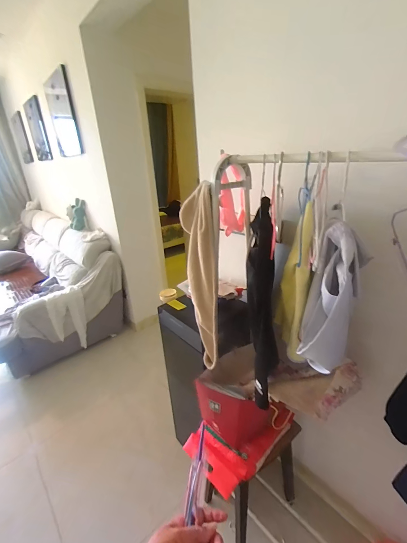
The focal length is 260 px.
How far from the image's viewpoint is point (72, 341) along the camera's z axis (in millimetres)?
1843

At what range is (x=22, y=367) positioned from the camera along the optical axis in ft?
5.36

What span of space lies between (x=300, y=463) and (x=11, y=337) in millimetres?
1722

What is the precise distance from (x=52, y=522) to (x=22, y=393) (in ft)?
2.52

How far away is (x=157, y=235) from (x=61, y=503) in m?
1.69

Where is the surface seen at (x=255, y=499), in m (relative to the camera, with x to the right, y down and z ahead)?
(0.212, 0.928, 1.073)

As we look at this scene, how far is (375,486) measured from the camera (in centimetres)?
87.9

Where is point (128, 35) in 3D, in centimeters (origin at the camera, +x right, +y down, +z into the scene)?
(-43.2, -135.9, 152.1)

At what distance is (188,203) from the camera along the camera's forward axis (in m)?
0.84

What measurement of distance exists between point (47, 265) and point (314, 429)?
232.1cm

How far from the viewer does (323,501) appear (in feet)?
3.44

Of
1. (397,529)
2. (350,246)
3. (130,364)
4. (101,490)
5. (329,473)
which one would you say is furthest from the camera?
(130,364)

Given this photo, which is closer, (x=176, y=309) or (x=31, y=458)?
(x=176, y=309)

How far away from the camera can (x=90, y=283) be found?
1910mm

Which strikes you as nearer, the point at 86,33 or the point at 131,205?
the point at 86,33

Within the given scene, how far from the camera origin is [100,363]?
1.90 meters

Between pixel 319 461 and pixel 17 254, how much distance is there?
8.899ft

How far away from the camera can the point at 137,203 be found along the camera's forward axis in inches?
80.75

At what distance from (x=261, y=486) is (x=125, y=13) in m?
2.42

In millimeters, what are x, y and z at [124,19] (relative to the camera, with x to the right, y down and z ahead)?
(-440, -1404, 1469)

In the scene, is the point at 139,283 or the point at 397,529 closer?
the point at 397,529

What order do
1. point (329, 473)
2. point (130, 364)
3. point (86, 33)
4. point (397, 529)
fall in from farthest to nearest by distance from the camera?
1. point (130, 364)
2. point (86, 33)
3. point (329, 473)
4. point (397, 529)

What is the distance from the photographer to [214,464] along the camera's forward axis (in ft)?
2.77
